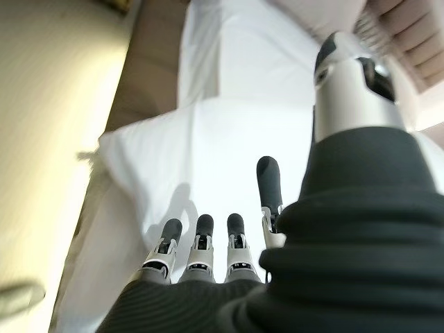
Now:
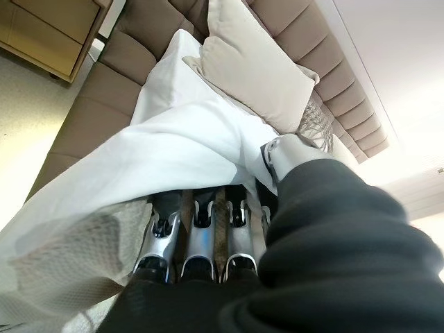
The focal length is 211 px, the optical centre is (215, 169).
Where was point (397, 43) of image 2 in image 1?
out of view
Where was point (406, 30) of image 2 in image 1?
out of view
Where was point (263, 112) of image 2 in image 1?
[310, 21]
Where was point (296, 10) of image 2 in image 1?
out of view
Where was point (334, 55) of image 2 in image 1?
out of view
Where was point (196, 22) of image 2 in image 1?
out of view
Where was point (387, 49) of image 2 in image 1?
out of view
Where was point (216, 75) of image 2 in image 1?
out of view
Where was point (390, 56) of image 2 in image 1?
out of view
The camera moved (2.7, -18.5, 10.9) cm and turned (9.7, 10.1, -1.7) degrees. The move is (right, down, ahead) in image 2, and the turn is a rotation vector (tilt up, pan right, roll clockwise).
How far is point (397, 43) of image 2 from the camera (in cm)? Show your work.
Match in image 1: out of view, so can't triangulate
Estimated depth ~ 112.7 cm
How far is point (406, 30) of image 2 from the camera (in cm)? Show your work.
Match in image 1: out of view, so can't triangulate
Estimated depth ~ 107.5 cm
